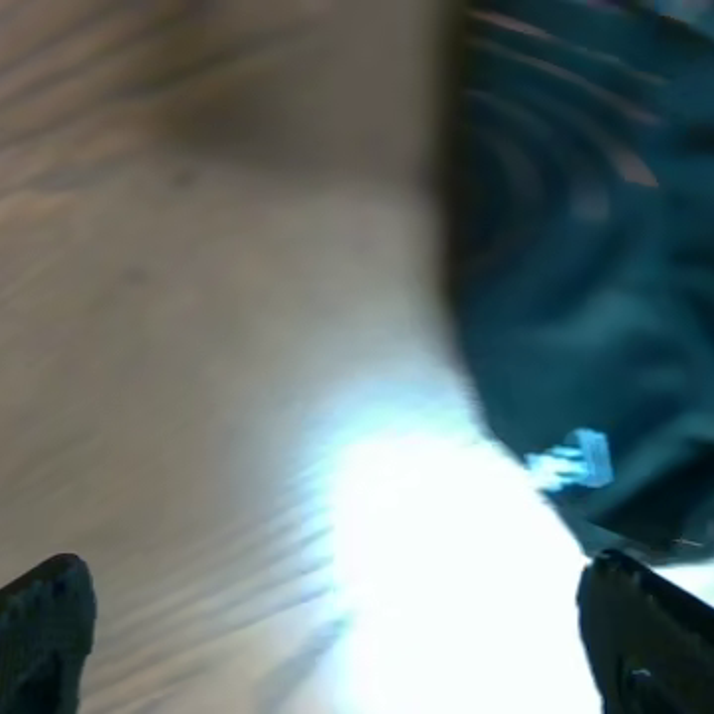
How far is the jersey near (691,298) from where the fingertips are? (in metres) Tell me briefly. Answer: 0.187 m.
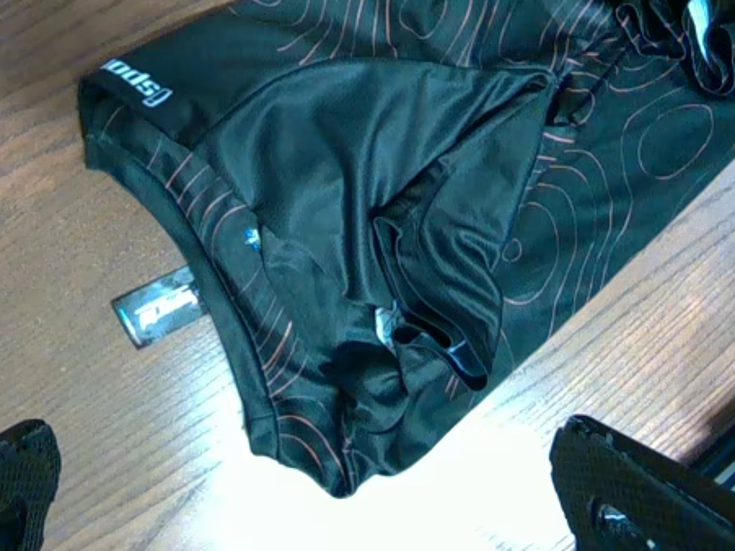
How far is the small white logo from where the fingertips are? (in metres) Tell me briefly. Answer: 0.238 m.
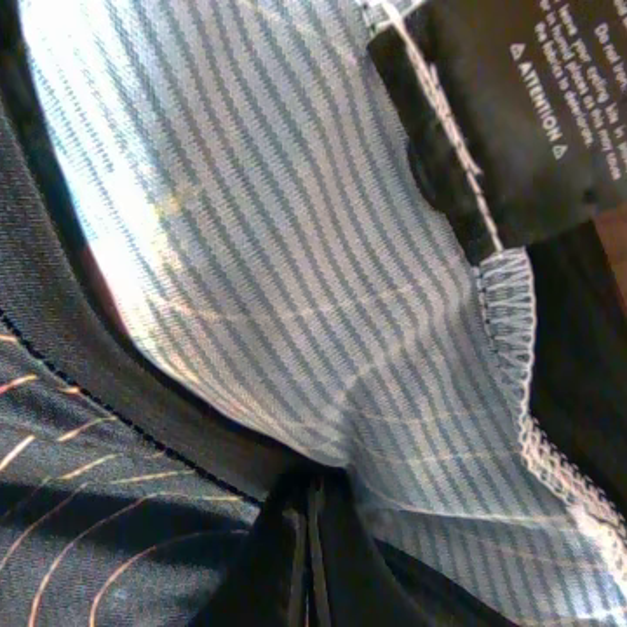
How far is the black care label near (589,105) from where the fingertips are? (in metres) Tell me briefly. Answer: 0.074 m.
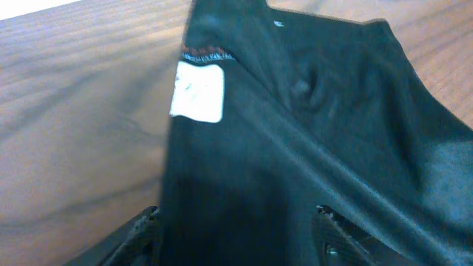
How far is the white label near (197,90) from where the fingertips are? (in metres) Tell me briefly. Answer: 0.074 m.
